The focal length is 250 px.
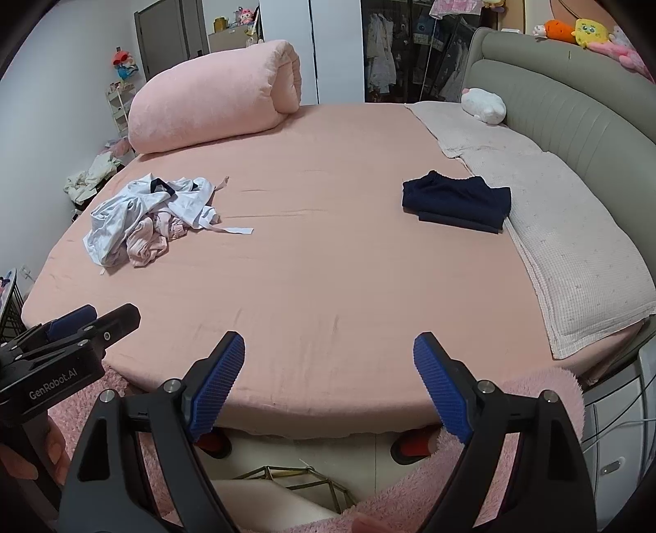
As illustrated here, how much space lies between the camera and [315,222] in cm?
48.3

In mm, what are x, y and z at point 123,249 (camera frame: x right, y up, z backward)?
(-469, 41, -435)

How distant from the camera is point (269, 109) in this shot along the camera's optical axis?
0.817 metres

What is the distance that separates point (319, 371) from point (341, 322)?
7.6 centimetres

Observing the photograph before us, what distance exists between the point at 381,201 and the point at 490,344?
36.3cm

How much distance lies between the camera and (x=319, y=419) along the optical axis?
0.872 ft

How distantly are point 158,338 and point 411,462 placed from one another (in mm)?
651

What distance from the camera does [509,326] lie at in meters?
0.299

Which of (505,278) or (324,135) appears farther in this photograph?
(324,135)

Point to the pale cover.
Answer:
(577,232)

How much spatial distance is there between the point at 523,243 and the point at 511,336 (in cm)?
22.2

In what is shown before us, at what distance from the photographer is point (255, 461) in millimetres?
520

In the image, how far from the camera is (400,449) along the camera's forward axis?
494mm

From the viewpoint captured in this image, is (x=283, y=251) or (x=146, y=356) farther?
(x=283, y=251)

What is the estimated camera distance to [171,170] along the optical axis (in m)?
0.767

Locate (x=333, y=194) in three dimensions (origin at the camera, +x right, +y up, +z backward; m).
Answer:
(0.015, 0.163, -0.548)

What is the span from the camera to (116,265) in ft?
1.446

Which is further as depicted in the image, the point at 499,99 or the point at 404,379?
the point at 499,99
